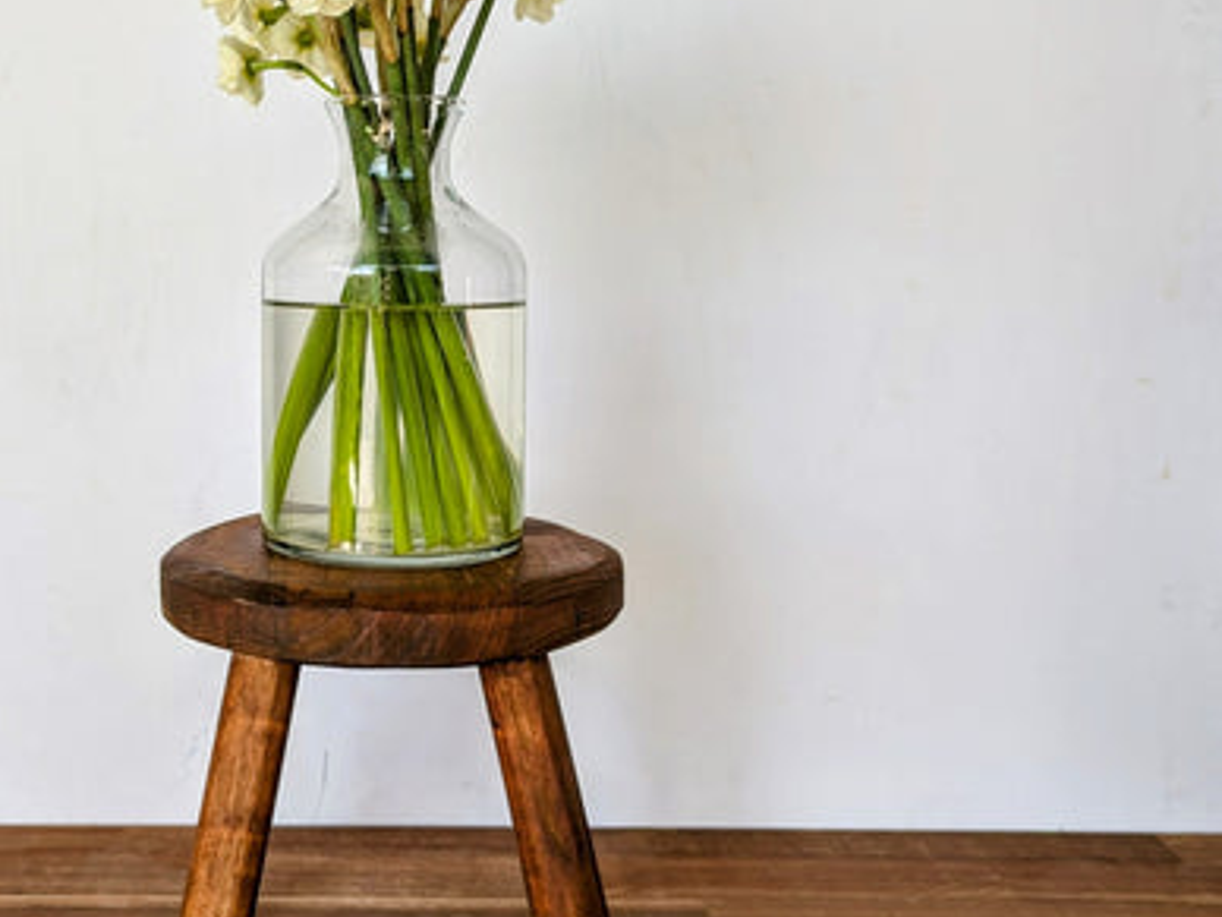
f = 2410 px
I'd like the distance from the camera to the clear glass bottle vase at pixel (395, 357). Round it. 41 in.
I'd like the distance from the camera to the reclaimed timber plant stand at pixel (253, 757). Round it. 41 in.
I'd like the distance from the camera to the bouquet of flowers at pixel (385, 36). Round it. 41 in.
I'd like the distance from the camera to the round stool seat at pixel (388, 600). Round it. 39 in.
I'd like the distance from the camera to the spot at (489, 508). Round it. 42 in.
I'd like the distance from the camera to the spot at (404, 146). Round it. 42 in.
